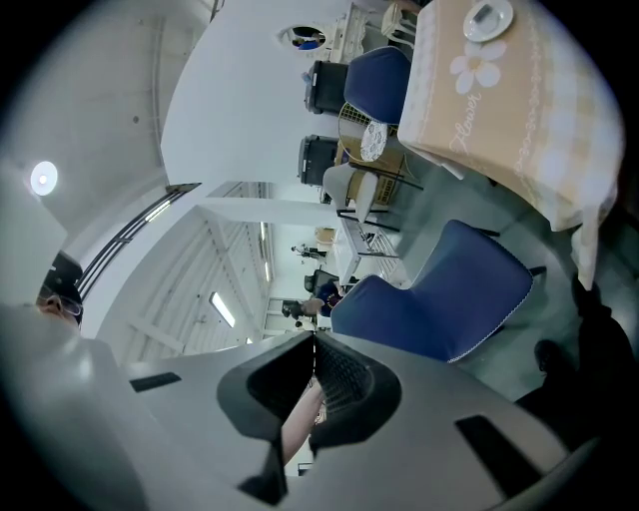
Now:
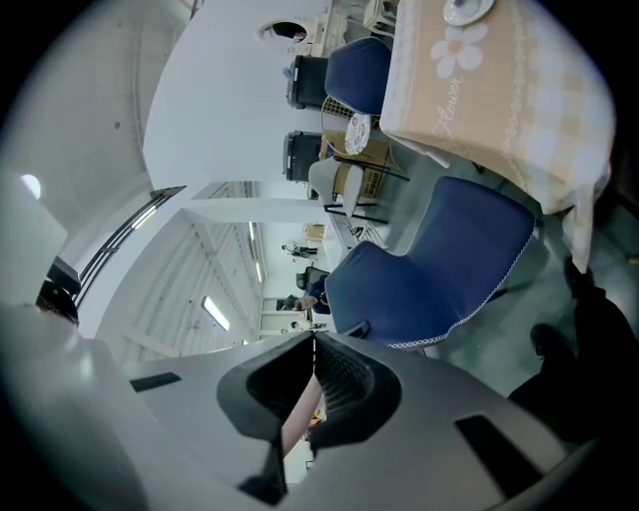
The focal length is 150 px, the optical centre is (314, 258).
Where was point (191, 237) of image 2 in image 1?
[203, 233]
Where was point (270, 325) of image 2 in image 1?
[274, 325]
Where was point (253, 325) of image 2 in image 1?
[257, 324]
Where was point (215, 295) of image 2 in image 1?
[223, 292]
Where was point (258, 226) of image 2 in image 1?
[269, 226]
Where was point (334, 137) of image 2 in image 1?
[351, 143]
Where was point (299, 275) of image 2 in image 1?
[307, 278]
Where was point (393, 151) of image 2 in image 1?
[408, 159]
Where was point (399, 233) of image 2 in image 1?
[411, 241]
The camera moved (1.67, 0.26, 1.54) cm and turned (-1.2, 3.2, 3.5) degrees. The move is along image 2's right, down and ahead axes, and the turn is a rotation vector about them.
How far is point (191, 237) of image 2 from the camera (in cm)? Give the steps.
Same point in image 1: (203, 233)
Lens distortion: too large to triangulate
Estimated depth ~ 204.6 cm
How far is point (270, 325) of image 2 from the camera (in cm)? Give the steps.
Same point in image 1: (274, 325)
Lens distortion: small
With the camera's turn undone = (274, 325) rotated by (1.2, -3.2, -3.5) degrees = (269, 325)
Shift in x = 269 - 270 = -1 px, too small to triangulate
Estimated depth ~ 447.3 cm
